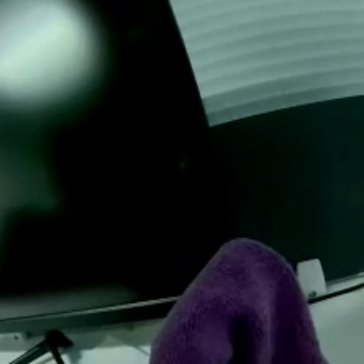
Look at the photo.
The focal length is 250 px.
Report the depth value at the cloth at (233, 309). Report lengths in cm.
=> 8.0
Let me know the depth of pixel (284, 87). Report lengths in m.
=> 0.324
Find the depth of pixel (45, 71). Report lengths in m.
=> 0.190
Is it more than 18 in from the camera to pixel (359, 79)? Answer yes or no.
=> No.
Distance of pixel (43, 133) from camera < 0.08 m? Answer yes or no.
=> No.
